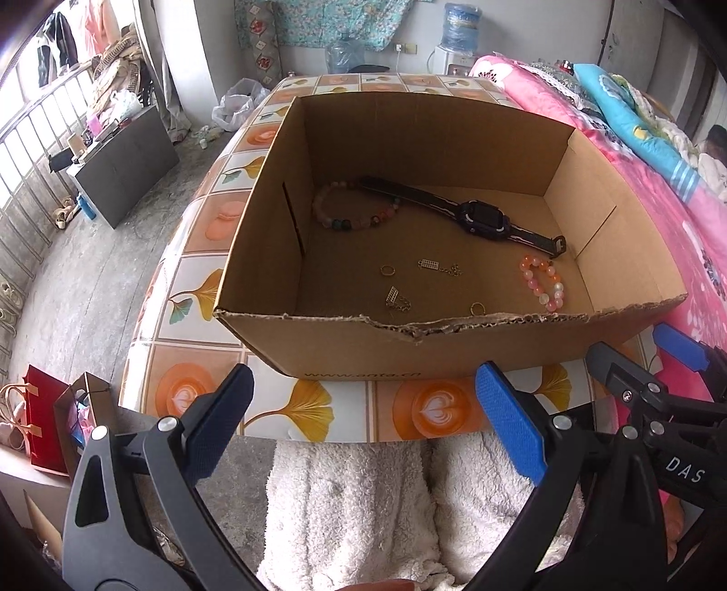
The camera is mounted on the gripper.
### Along the viewing direction, how far away is the table located at (318, 405)? Give it in cm. Just the number.
19.2

### How far is the spot at (405, 223) from where the picture was taken? Give it in cm. Just the number.
28.9

### How much further from the lens than the spot at (209, 414) is the spot at (241, 506)? Give it in cm. Just the number.
45.1

### Which sits in front relative to the camera, the spot at (495, 452) or the spot at (191, 114)?
spot at (495, 452)

### Check: the spot at (423, 289) nearer than 42 centimetres to camera?
Yes.

### How far off is the spot at (590, 270) from whoever took this picture? Give it in cm. Just the number.
23.3

